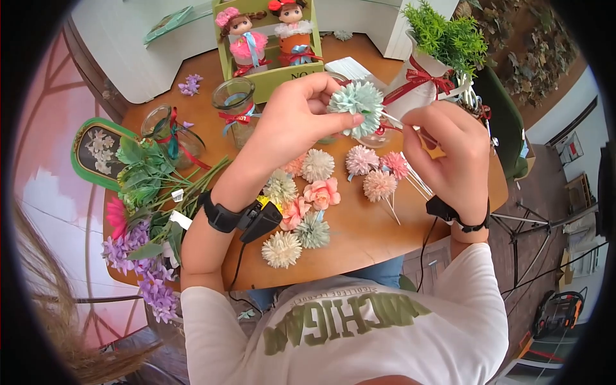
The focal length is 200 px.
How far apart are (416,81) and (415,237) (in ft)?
1.056

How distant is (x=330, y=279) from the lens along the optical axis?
46.0 centimetres

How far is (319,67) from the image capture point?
333 mm

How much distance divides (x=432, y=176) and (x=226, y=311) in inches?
11.71

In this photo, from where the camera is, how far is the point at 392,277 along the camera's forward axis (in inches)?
22.53

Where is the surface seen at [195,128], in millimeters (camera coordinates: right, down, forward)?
(-301, -160, 412)

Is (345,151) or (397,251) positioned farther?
(345,151)

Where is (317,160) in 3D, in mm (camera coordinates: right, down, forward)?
(5, -54, 339)

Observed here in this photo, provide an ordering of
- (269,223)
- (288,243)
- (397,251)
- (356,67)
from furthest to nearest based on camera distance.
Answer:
(356,67)
(397,251)
(288,243)
(269,223)

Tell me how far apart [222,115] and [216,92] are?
0.043 metres

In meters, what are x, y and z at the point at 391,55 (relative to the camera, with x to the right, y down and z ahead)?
(0.256, -0.452, 0.502)

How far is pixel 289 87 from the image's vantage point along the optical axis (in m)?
0.166

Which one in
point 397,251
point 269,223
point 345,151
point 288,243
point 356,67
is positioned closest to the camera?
point 269,223

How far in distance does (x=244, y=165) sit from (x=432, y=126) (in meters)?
0.168

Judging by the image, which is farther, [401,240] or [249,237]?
[401,240]

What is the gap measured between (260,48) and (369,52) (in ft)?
1.470

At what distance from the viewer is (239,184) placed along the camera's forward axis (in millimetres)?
184

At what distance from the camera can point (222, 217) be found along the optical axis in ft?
0.668

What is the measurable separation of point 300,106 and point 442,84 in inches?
12.67

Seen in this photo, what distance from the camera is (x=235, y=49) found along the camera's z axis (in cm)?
27.1

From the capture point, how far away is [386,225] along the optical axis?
1.208ft

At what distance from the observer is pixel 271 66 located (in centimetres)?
35.8
